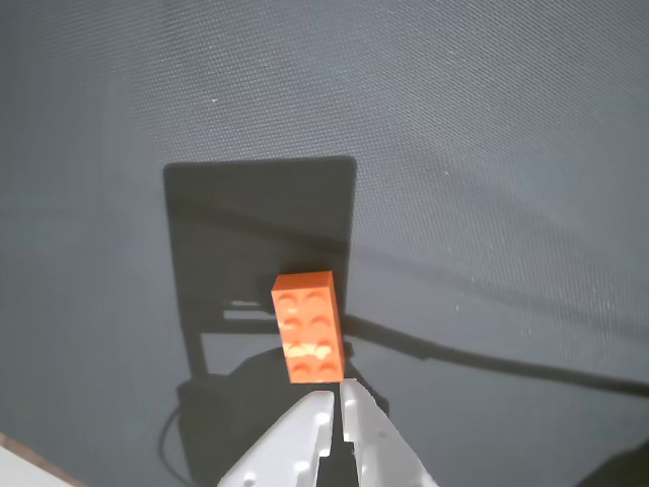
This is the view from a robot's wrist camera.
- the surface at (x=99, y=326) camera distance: 0.138 metres
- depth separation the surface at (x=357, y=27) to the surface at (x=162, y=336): 0.048 metres
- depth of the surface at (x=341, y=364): 0.110 metres
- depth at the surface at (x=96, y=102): 0.105 metres
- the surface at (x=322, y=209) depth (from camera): 0.104 metres
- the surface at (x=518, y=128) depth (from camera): 0.086 metres
